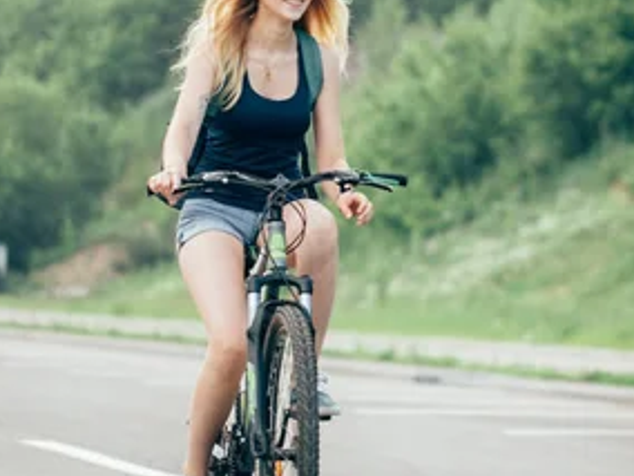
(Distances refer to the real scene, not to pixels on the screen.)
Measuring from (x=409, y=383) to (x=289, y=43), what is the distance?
13.3 metres

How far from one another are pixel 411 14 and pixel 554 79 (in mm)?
32125

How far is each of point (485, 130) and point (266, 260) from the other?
40.8 meters

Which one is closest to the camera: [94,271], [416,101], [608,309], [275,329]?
[275,329]

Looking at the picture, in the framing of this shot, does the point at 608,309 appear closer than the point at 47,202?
Yes

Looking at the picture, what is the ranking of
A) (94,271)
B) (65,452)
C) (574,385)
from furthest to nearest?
(94,271), (574,385), (65,452)

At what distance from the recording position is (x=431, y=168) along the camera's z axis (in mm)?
48017

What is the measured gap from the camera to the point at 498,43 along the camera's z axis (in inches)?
1917

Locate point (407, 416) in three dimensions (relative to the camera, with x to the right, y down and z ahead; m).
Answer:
(0.67, 1.32, 14.95)

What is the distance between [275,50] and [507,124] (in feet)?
132

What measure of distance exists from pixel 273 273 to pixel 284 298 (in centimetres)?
17

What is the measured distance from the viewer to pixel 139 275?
57.9 metres

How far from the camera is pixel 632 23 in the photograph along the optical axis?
42850 millimetres

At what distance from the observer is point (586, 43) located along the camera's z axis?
4372 cm

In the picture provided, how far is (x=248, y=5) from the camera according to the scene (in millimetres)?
7038

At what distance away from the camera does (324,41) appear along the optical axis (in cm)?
713

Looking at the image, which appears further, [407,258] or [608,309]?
[407,258]

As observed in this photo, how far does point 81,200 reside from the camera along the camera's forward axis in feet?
211

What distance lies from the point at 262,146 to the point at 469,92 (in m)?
41.0

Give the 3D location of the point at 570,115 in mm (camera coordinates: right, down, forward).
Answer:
(5619, -2722, 44670)

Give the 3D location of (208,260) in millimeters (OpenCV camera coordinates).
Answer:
(-364, 75, 6819)

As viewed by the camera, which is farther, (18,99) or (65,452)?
(18,99)

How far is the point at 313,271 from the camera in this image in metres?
6.87
